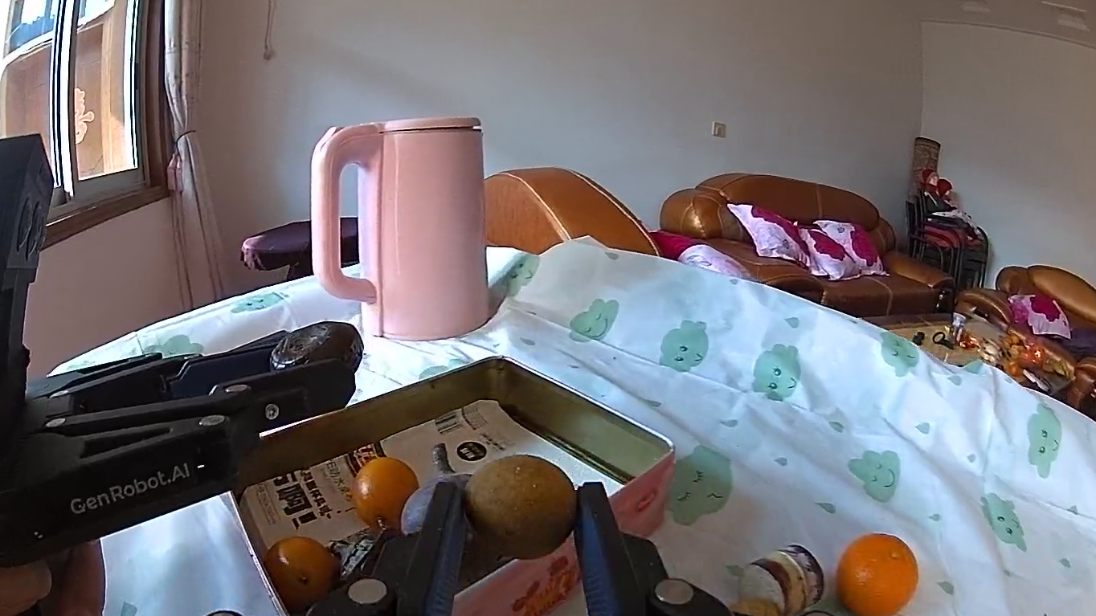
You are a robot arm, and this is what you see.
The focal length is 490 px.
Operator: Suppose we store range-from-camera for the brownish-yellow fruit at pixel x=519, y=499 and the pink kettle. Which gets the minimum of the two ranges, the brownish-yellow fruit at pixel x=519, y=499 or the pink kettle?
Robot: The brownish-yellow fruit
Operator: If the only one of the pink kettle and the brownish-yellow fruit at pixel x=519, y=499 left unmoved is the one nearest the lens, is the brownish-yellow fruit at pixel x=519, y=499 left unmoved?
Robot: Yes
